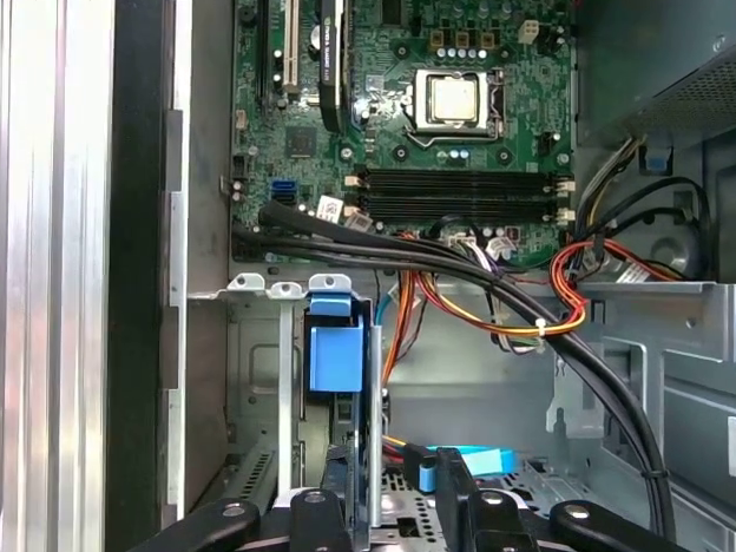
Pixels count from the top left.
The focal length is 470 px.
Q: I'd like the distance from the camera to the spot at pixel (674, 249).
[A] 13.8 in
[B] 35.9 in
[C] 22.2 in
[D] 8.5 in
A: [A] 13.8 in
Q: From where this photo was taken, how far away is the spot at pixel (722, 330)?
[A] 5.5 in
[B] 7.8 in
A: [B] 7.8 in
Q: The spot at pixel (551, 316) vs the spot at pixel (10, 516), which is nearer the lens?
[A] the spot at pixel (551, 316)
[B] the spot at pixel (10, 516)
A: [A] the spot at pixel (551, 316)
